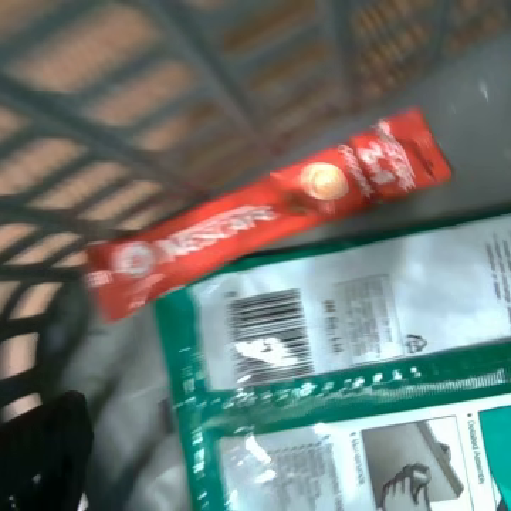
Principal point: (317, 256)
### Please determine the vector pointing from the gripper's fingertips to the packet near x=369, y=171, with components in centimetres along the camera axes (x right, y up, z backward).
2.3, 7.0, -10.4

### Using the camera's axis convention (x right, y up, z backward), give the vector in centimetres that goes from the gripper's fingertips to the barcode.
-1.8, -0.8, -10.1

